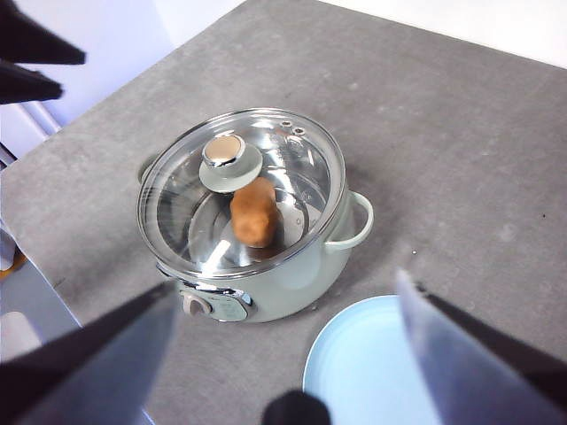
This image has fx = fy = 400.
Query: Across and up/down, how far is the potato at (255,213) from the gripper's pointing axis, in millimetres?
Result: Move 40 mm to the left and 98 mm down.
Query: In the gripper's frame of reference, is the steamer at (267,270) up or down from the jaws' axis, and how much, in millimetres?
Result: Shift 123 mm down.
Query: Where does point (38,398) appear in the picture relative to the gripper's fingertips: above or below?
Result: In the picture, point (38,398) is below the gripper's fingertips.
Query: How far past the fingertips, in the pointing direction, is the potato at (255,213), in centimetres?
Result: Approximately 31.7 cm.
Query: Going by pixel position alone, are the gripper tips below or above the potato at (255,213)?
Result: The gripper tips appear below the potato at (255,213) in the image.
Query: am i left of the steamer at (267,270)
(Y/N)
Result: N.
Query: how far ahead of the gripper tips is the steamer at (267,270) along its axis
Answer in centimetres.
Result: 22.8 cm ahead.
